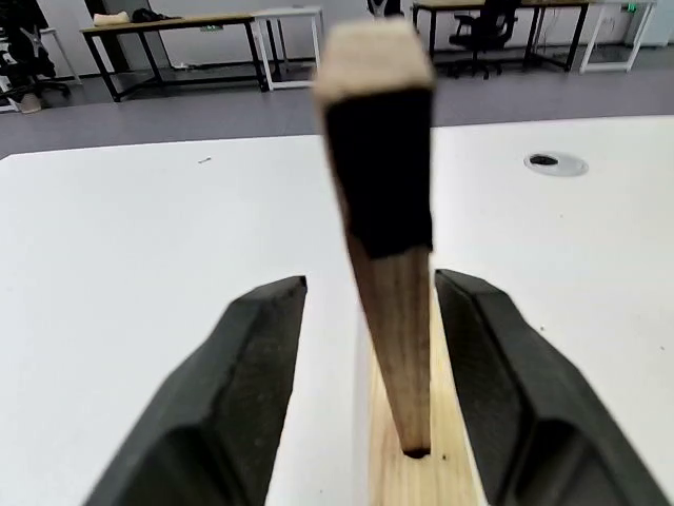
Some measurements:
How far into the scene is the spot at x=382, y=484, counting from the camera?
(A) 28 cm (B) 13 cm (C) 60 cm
(B)
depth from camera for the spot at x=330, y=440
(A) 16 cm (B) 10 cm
(A)
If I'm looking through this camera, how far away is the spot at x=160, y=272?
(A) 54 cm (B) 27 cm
(B)
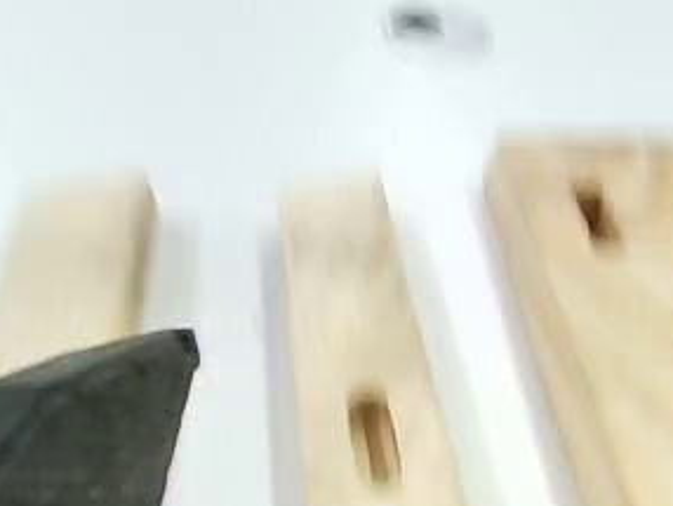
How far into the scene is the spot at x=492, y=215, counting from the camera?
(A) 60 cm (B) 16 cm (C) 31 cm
(C)
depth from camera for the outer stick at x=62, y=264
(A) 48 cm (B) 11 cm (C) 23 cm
(C)
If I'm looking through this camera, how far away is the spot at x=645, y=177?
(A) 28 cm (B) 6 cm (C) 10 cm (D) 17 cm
(A)
